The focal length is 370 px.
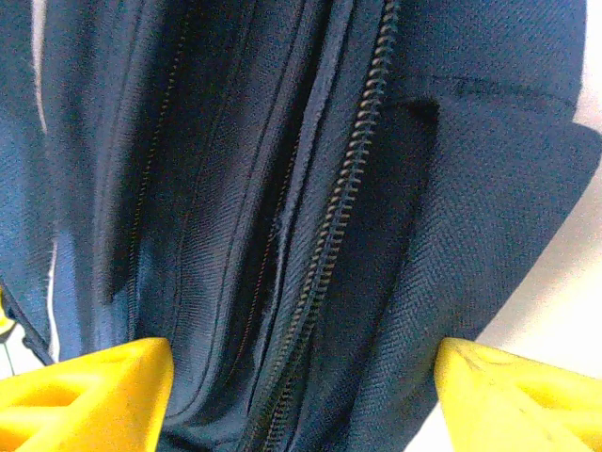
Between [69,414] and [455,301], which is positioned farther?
[455,301]

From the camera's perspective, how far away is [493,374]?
0.07 m

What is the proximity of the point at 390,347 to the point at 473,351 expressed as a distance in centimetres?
1.8

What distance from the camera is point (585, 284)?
0.11 metres

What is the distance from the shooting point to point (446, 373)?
0.290ft

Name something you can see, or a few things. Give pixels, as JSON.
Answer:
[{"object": "dark zip", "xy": [329, 235]}]

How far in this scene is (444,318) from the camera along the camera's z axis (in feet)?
0.28

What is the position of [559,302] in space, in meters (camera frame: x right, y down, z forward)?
(0.080, 0.024, 0.112)

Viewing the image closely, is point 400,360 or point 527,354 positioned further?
point 527,354

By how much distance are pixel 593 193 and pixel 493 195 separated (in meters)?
0.05

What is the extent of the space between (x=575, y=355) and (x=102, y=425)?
12.8cm

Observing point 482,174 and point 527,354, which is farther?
point 527,354

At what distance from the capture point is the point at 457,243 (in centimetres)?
8.0

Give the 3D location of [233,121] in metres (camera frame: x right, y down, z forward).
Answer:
(-0.016, -0.026, 0.091)

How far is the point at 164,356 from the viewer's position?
0.09m

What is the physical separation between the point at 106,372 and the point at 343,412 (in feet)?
0.20

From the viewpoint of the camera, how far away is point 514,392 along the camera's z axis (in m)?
0.07

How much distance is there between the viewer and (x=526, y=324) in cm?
11.8
